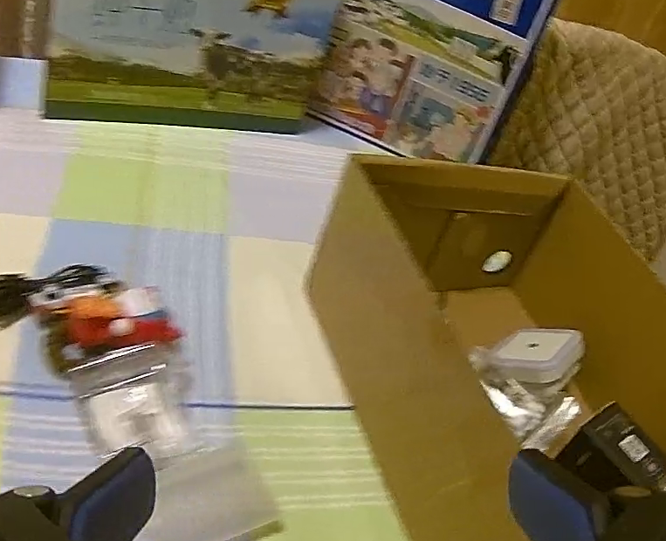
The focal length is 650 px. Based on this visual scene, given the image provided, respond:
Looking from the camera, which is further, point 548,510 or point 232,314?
point 232,314

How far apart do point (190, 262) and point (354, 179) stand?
153 millimetres

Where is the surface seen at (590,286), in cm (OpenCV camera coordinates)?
(20.9, 1.2, 50.1)

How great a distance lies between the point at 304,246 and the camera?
1.812 feet

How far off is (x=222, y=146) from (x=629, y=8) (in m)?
0.576

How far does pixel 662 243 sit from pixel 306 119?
651 millimetres

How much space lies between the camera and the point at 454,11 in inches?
24.06

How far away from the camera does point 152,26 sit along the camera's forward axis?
1.812 feet

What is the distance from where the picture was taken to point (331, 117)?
72.0 cm

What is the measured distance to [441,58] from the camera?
0.644 m

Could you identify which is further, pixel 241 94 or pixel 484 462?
pixel 241 94

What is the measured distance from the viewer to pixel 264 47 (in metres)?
0.604

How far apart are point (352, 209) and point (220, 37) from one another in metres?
0.264

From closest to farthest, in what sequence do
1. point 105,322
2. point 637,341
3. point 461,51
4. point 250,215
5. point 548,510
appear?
point 548,510 → point 105,322 → point 637,341 → point 250,215 → point 461,51

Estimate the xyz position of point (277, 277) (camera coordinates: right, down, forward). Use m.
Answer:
(-0.044, 0.006, 0.513)

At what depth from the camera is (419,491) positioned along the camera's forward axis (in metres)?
0.357

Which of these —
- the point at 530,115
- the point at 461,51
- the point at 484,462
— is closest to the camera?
the point at 484,462

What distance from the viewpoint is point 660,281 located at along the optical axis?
0.435 m

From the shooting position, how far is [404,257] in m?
0.366

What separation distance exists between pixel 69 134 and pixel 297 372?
0.326 m

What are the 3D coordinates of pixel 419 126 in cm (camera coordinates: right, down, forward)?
(9.3, -15.7, 69.3)

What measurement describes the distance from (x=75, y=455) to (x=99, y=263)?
0.166 m

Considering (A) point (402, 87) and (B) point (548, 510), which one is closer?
(B) point (548, 510)
